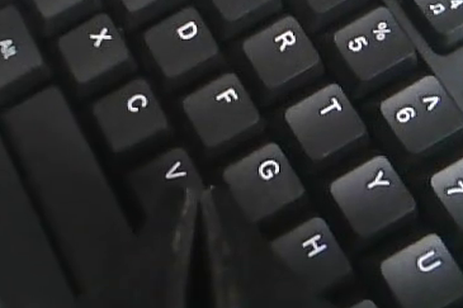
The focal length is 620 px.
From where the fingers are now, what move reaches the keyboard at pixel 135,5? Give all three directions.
left 14 millimetres; up 40 millimetres; forward 48 millimetres
